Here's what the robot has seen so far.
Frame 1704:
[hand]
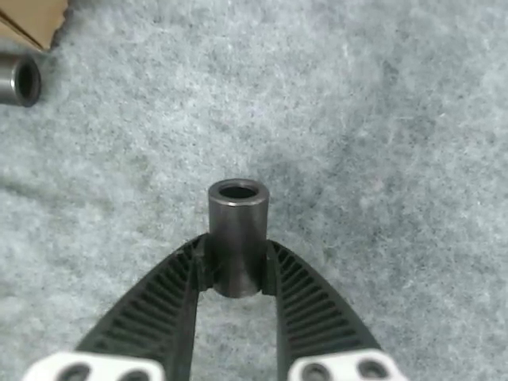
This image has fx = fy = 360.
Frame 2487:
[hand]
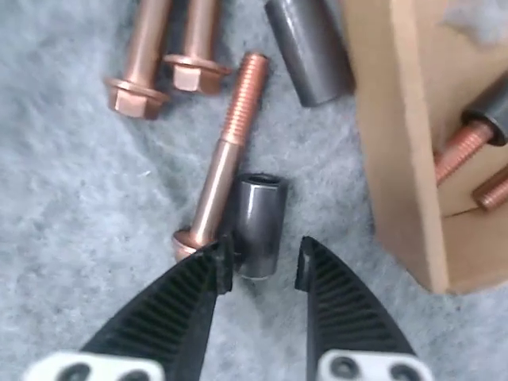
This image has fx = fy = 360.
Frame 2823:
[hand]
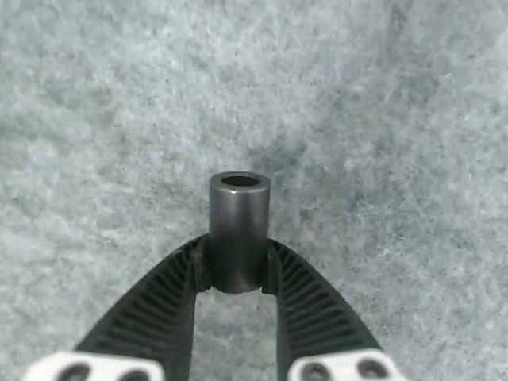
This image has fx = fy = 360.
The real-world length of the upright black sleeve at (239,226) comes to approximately 4 centimeters.
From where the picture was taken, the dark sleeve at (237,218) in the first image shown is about 11 centimeters away.
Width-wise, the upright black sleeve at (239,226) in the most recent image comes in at 2 centimeters.
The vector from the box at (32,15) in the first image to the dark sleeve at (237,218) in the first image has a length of 10 centimeters.
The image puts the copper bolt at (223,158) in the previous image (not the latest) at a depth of 12 centimeters.
